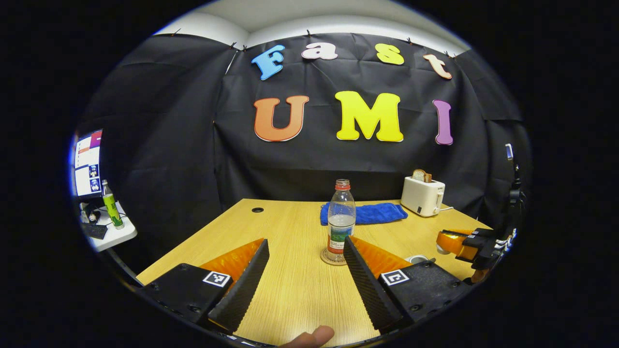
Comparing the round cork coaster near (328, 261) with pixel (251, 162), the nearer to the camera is the round cork coaster near (328, 261).
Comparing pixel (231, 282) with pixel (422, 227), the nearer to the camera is pixel (231, 282).
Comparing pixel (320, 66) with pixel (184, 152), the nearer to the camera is pixel (184, 152).
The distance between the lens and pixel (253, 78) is 711 millimetres.
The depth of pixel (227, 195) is 763 millimetres.
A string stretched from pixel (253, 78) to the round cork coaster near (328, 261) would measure 1058 millimetres.
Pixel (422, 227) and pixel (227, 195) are 936 millimetres apart.
